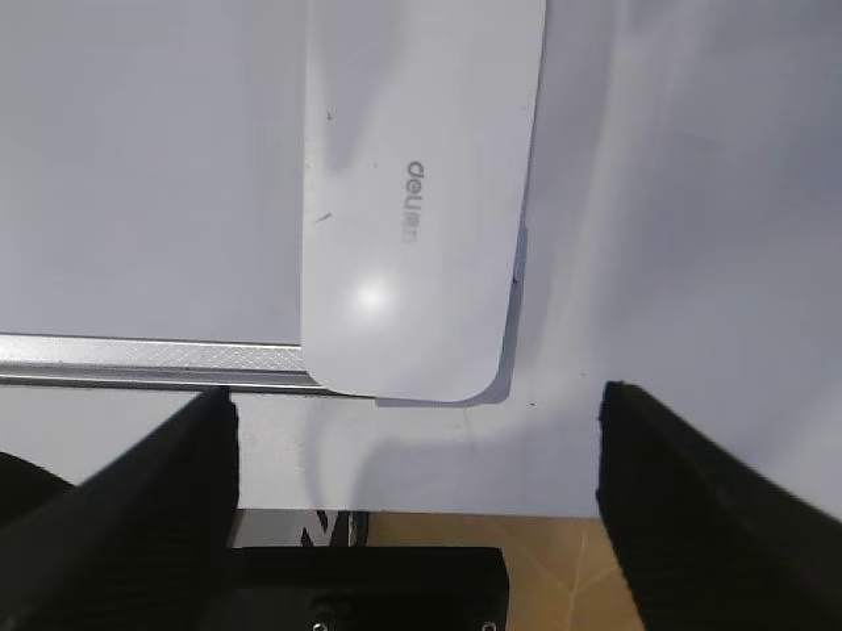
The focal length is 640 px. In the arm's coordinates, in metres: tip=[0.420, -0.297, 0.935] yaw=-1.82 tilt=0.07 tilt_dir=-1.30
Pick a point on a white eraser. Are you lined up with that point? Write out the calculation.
White eraser: pixel (415, 197)
Spot straight below the gripper: (397, 281)
Offset right in the image ~ 0.005 m
Offset up in the image ~ 0.025 m
Image right, in the arm's axes = (cos(yaw), sin(yaw)) = (cos(-1.82), sin(-1.82)) = (-0.247, -0.969)
Image up, in the arm's axes = (-sin(yaw), cos(yaw)) = (0.969, -0.247)
Move = offset right * image right + offset up * image up = 0.005 * (-0.247, -0.969) + 0.025 * (0.969, -0.247) = (0.023, -0.011) m
Goal = tip + move = (0.420, -0.297) + (0.023, -0.011) = (0.443, -0.308) m
Distance to move = sqrt(0.023**2 + (-0.011)**2) = 0.025 m
Lined up (within 0.02 m)? 0.025 >= 0.02, so no
